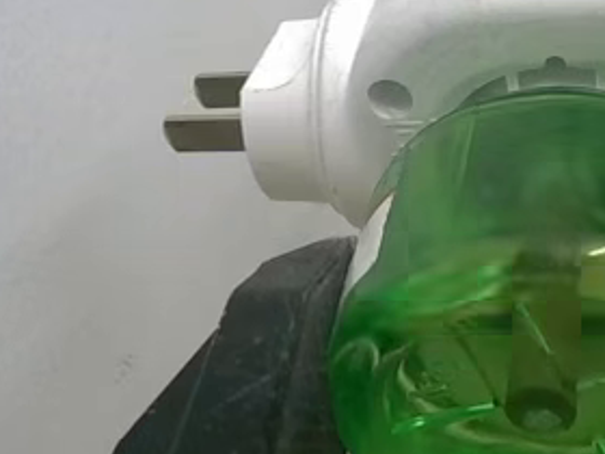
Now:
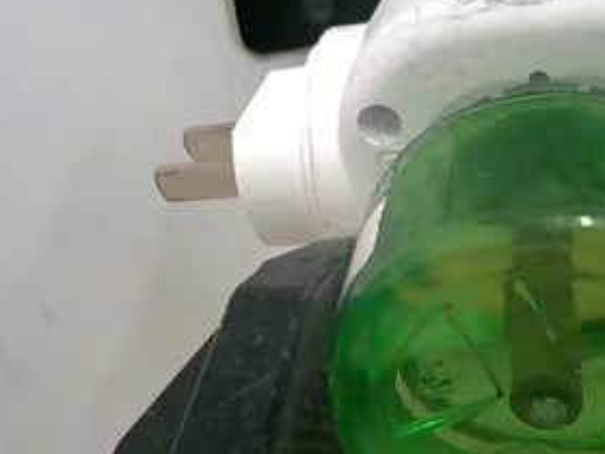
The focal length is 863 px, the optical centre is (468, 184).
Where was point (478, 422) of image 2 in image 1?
moved
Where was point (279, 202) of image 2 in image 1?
moved
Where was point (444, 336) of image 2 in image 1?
moved
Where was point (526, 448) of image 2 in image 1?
moved
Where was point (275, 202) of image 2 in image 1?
moved
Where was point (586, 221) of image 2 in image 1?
moved
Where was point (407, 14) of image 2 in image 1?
moved
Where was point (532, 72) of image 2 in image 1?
moved
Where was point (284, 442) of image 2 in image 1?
on the gripper
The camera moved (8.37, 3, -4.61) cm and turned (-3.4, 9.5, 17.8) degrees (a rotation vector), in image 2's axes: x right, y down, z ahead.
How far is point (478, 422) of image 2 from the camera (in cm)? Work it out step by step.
Same point in image 1: it moved, so can't triangulate
Depth ≈ 7.9 cm
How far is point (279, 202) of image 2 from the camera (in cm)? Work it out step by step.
Same point in image 1: it moved, so can't triangulate
Depth ≈ 12.0 cm
